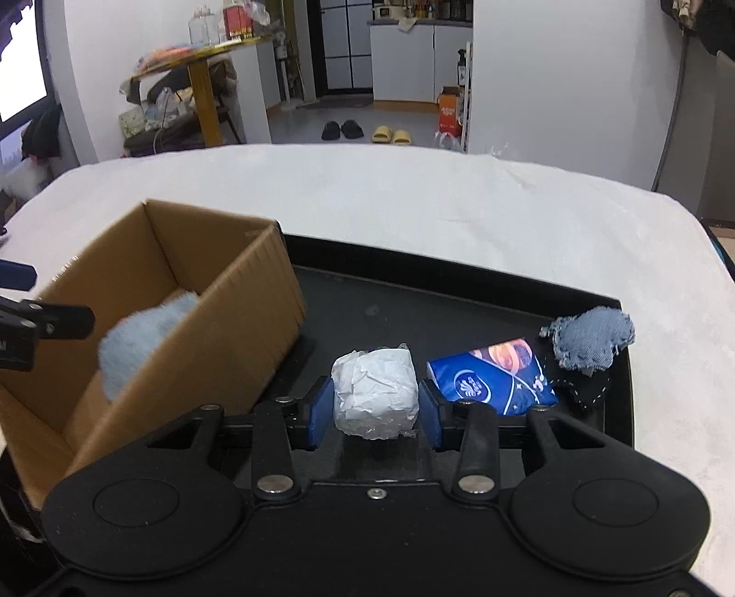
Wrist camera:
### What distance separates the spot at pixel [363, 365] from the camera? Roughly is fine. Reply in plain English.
Roughly 142 mm.

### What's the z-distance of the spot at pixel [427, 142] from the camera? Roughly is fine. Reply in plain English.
Around 1822 mm.

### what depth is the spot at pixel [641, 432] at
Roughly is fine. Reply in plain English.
173 mm, roughly.

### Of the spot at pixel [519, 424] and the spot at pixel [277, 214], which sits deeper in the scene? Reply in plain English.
Probably the spot at pixel [277, 214].

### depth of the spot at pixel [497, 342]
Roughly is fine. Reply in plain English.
Its depth is about 238 mm.

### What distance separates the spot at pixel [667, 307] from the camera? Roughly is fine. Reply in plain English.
That's 251 mm.

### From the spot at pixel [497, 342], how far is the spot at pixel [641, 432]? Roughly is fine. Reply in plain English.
Estimated: 133 mm.

